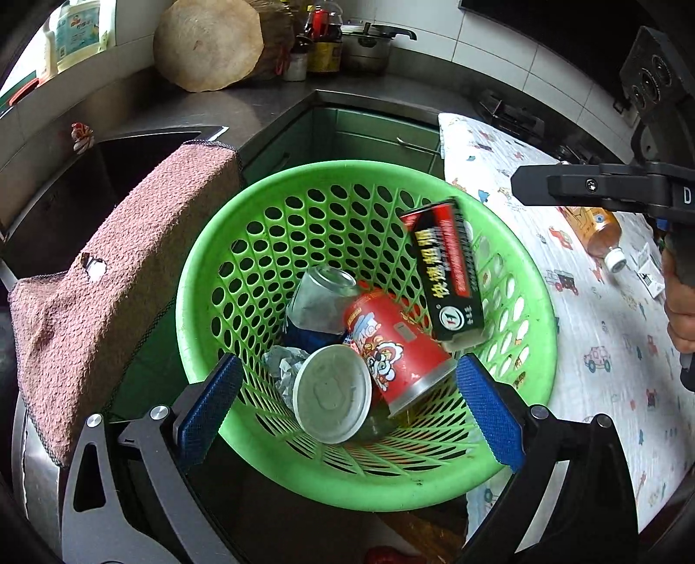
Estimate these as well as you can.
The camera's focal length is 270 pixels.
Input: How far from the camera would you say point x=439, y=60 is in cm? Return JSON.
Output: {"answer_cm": 73.6}
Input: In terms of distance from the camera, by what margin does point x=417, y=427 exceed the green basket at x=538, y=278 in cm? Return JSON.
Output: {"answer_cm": 6.3}
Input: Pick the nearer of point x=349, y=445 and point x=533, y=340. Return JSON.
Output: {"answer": "point x=533, y=340"}
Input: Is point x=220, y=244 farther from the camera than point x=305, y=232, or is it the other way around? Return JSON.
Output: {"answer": "point x=305, y=232"}
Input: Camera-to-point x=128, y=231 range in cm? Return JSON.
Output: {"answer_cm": 18.6}
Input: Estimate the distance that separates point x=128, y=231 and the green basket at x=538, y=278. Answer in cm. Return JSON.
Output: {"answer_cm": 36.7}
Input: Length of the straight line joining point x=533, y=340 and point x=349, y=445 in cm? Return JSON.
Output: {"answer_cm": 19.6}
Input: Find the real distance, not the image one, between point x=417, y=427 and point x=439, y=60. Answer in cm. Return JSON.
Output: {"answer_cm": 115.5}
